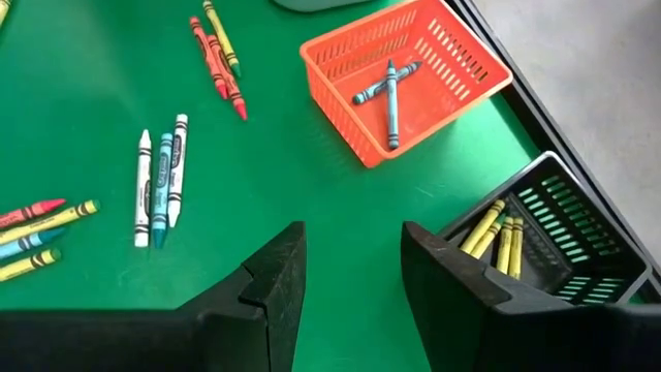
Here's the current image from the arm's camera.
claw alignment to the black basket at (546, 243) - right by 0.18 meters, down by 0.10 meters
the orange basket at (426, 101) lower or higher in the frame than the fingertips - higher
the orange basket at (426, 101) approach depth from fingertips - 0.24 meters
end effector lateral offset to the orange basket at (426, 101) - right by 0.08 meters
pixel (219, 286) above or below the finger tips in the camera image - below
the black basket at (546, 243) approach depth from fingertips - 0.16 meters
